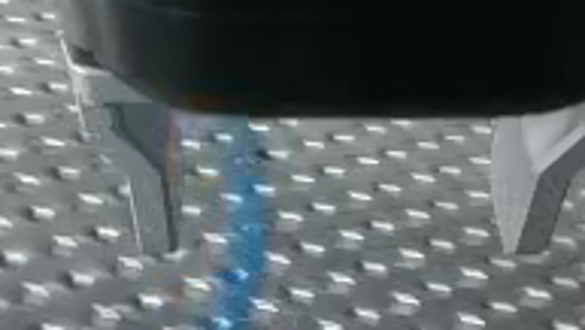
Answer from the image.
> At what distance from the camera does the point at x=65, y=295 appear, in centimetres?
It's about 25.4 centimetres away.
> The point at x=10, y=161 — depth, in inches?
Approximately 11.4 inches.
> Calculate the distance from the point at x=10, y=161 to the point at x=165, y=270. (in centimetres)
It comes to 6.5 centimetres.
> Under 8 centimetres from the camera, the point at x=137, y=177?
no
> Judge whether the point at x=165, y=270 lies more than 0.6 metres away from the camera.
no
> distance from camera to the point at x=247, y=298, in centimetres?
26.6 centimetres or so.
